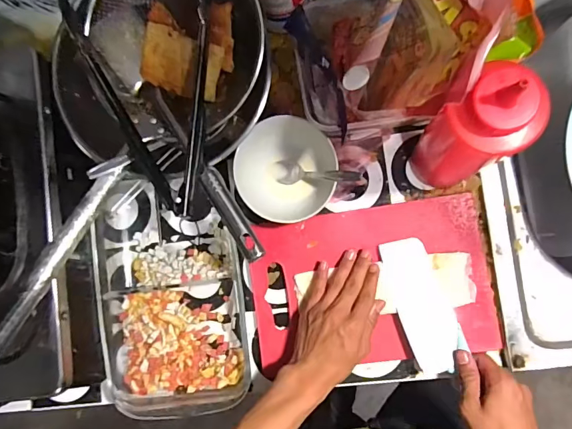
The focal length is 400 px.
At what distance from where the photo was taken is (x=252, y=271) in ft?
1.646

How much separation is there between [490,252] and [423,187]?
4.18 inches

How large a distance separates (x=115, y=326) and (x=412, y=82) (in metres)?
0.452

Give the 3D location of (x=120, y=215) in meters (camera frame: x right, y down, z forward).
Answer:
(-0.215, 0.001, 0.531)

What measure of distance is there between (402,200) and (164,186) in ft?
0.915

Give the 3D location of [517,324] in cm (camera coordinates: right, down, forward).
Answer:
(26.2, 12.4, 44.8)

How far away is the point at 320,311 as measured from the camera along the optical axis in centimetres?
44.8

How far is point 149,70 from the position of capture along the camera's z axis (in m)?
0.455

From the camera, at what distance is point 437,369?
0.446 m

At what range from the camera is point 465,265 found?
0.463 metres

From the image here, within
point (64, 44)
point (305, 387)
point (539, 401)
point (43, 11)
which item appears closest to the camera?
point (305, 387)

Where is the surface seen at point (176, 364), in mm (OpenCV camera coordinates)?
(-134, 184, 497)

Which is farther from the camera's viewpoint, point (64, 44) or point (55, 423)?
point (55, 423)

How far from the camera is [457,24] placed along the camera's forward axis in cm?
32.0

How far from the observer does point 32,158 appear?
0.449 m

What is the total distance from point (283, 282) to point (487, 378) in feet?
0.813

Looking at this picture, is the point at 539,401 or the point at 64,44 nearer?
the point at 64,44

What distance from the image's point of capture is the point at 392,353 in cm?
47.7

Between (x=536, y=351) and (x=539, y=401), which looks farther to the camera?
(x=539, y=401)

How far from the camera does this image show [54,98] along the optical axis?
0.465 meters

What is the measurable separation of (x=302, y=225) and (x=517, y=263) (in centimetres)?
25.5

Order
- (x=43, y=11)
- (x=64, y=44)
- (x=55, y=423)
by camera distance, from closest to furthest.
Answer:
(x=64, y=44) < (x=43, y=11) < (x=55, y=423)

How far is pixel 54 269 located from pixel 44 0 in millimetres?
343
